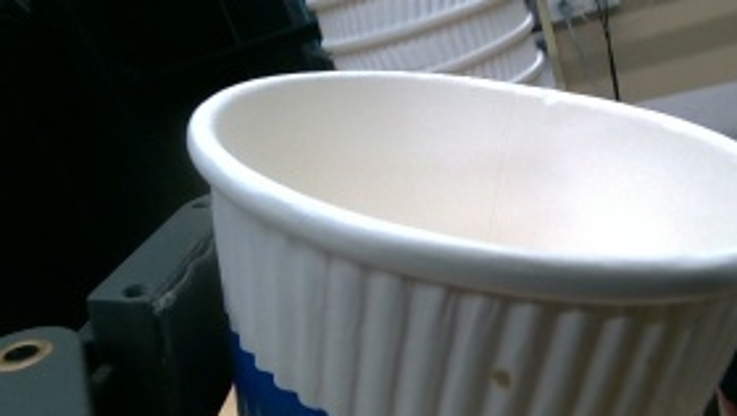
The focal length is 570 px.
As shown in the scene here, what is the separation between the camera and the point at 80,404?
0.194 ft

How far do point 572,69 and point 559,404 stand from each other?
5.066 ft

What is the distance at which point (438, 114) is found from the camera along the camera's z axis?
0.120 m

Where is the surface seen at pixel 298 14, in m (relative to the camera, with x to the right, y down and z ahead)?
(-0.160, -0.453, 1.340)

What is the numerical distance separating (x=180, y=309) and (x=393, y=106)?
0.062 meters

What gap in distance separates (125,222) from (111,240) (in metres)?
0.060

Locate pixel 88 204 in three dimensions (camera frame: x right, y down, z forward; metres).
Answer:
(-0.640, -0.011, 1.372)

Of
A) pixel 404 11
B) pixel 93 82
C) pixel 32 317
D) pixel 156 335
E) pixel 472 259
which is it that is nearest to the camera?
pixel 472 259

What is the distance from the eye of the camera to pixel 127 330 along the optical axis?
0.069 meters

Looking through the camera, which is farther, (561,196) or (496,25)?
(496,25)

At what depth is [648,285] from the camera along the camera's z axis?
0.048 metres

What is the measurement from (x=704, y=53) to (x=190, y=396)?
1595 millimetres

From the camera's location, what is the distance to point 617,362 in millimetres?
52

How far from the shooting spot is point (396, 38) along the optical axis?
7.27 inches

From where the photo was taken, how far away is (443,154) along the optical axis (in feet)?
0.398

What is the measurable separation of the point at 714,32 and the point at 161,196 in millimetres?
1437

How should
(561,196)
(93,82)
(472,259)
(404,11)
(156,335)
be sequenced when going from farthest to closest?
(93,82) > (404,11) > (561,196) > (156,335) > (472,259)

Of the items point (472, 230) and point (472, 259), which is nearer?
point (472, 259)

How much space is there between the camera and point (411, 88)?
0.118 meters

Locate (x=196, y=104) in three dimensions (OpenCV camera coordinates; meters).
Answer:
(-0.413, -0.253, 1.415)

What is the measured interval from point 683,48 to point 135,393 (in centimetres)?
158.1

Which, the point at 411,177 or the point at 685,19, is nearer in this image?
the point at 411,177

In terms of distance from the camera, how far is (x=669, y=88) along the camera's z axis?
1.410 meters
